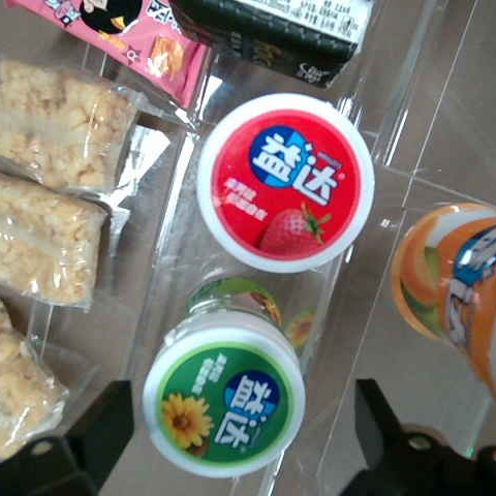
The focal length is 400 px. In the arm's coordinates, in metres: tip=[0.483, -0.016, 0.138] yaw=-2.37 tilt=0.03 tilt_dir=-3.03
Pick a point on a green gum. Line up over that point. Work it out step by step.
Green gum: at (223, 405)
Going straight down, the gripper lands at: (247, 385)
Gap right in the picture ≈ -0.006 m
Gap up in the picture ≈ 0.005 m, after correcting for the viewing angle (in raw pixels, the point is below the landing spot)
Picture right, in the arm's axes = (cos(yaw), sin(yaw)) = (cos(-2.37), sin(-2.37)) = (-0.717, -0.697)
Picture up, in the arm's axes = (-sin(yaw), cos(yaw)) = (0.697, -0.717)
Move = gap right × picture right + gap up × picture up = -0.006 × (-0.717, -0.697) + 0.005 × (0.697, -0.717) = (0.008, 0.001) m
New position = tip + move = (0.483, -0.016) + (0.008, 0.001) = (0.491, -0.015) m
Distance to move = √(0.008² + 0.001²) = 0.008 m
Already lined up (within 0.02 m)? 0.008 < 0.02, so yes
